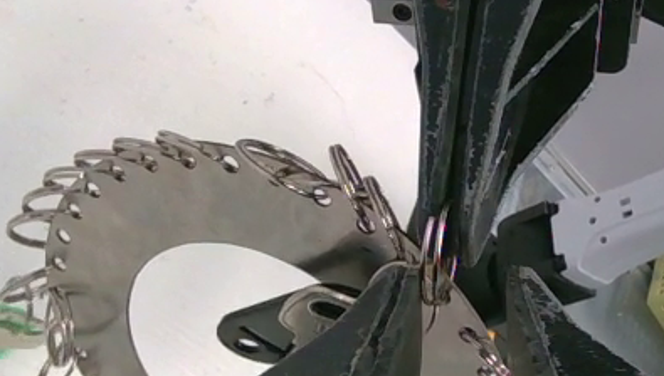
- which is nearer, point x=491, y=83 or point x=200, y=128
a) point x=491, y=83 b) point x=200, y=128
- a
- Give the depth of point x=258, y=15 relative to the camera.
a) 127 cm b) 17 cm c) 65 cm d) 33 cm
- c
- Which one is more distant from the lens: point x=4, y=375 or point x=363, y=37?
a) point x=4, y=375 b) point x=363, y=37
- b
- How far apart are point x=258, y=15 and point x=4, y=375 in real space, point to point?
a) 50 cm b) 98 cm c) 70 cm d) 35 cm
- d
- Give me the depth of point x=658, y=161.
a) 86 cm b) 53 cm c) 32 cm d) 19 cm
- a
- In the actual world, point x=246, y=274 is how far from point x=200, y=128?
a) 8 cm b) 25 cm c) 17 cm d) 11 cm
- d
